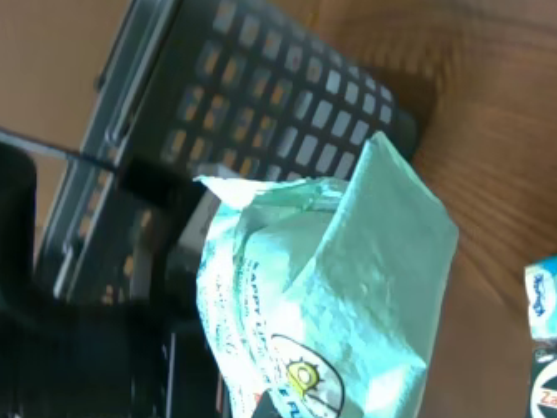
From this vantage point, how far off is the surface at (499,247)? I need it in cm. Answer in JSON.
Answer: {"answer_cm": 41.5}
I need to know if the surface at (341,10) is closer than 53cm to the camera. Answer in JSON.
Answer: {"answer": false}
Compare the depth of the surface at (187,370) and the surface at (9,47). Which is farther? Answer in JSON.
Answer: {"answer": "surface at (9,47)"}
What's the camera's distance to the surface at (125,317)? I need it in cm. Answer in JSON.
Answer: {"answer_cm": 25.2}
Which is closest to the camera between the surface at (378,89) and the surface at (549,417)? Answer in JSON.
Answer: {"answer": "surface at (549,417)"}
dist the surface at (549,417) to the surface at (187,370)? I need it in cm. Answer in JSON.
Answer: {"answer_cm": 22.7}
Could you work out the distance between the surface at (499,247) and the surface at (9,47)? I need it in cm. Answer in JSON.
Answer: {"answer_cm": 71.4}
